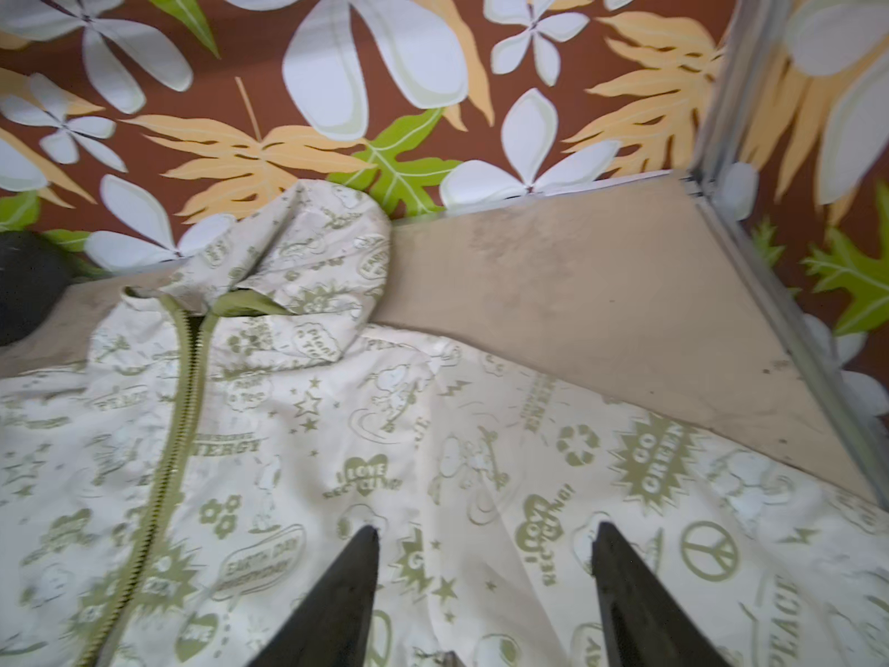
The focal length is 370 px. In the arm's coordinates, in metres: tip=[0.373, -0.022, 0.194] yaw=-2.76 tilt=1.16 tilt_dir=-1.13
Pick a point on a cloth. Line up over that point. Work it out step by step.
Cloth: at (168, 478)
Going straight down, the gripper lands at: (523, 615)
Offset right in the image ≈ -0.299 m
Offset up in the image ≈ 0.090 m
Image right, in the arm's axes = (cos(yaw), sin(yaw)) = (cos(-2.76), sin(-2.76)) = (-0.928, -0.372)
Image up, in the arm's axes = (-sin(yaw), cos(yaw)) = (0.372, -0.928)
Move = offset right × image right + offset up × image up = -0.299 × (-0.928, -0.372) + 0.090 × (0.372, -0.928) = (0.311, 0.028) m
Goal = tip + move = (0.373, -0.022) + (0.311, 0.028) = (0.684, 0.006) m
Distance to move = √(0.311² + 0.028²) = 0.312 m
Lined up already (within 0.02 m)? 0.312 ≥ 0.02, so no
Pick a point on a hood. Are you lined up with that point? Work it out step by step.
Hood: at (298, 262)
Going straight down, the gripper lands at: (523, 615)
Offset right in the image ≈ -0.219 m
Offset up in the image ≈ 0.282 m
Image right, in the arm's axes = (cos(yaw), sin(yaw)) = (cos(-2.76), sin(-2.76)) = (-0.928, -0.372)
Image up, in the arm's axes = (-sin(yaw), cos(yaw)) = (0.372, -0.928)
Move = offset right × image right + offset up × image up = -0.219 × (-0.928, -0.372) + 0.282 × (0.372, -0.928) = (0.308, -0.180) m
Goal = tip + move = (0.373, -0.022) + (0.308, -0.180) = (0.681, -0.202) m
Distance to move = √(0.308² + (-0.180)²) = 0.357 m
Lined up (within 0.02 m)? 0.357 ≥ 0.02, so no
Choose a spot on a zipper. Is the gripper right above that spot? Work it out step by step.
Zipper: at (194, 337)
Going straight down, the gripper lands at: (523, 615)
Offset right in the image ≈ -0.312 m
Offset up in the image ≈ 0.208 m
Image right, in the arm's axes = (cos(yaw), sin(yaw)) = (cos(-2.76), sin(-2.76)) = (-0.928, -0.372)
Image up, in the arm's axes = (-sin(yaw), cos(yaw)) = (0.372, -0.928)
Move = offset right × image right + offset up × image up = -0.312 × (-0.928, -0.372) + 0.208 × (0.372, -0.928) = (0.367, -0.077) m
Goal = tip + move = (0.373, -0.022) + (0.367, -0.077) = (0.740, -0.099) m
Distance to move = √(0.367² + (-0.077)²) = 0.375 m
Lined up (within 0.02 m)? 0.375 ≥ 0.02, so no
